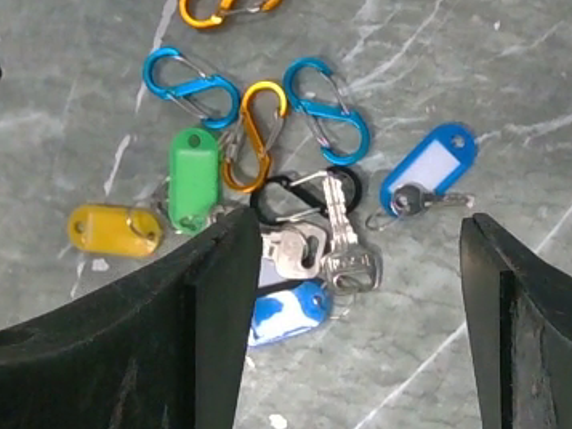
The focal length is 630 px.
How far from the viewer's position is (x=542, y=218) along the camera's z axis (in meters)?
0.251

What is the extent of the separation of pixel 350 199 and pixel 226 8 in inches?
4.07

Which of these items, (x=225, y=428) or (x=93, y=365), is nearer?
(x=93, y=365)

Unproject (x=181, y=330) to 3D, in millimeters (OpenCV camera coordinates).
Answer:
(-15, 17, 100)

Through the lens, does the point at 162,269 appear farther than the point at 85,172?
No

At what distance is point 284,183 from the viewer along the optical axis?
0.281 meters

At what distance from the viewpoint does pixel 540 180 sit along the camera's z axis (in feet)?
0.819

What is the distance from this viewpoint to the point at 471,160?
0.842 feet

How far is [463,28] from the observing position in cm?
25.5

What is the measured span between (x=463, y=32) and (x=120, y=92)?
164 millimetres

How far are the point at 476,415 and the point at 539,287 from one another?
196 mm

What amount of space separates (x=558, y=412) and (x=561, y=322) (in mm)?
12

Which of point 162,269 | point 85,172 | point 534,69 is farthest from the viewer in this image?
point 85,172

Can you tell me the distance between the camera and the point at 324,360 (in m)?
0.287

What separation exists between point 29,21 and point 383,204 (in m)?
0.200

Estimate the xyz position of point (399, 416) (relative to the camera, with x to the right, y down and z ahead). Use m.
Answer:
(0.050, 0.087, 0.278)

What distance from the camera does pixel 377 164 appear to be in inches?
10.72

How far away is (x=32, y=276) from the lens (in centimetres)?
33.4

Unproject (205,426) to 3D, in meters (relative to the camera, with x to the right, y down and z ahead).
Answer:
(-0.013, 0.035, 0.113)

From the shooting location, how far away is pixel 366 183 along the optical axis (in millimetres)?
274

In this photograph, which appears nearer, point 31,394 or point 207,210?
point 31,394

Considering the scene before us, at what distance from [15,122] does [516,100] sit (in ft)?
0.798

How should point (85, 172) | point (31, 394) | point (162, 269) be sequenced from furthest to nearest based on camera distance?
point (85, 172)
point (162, 269)
point (31, 394)
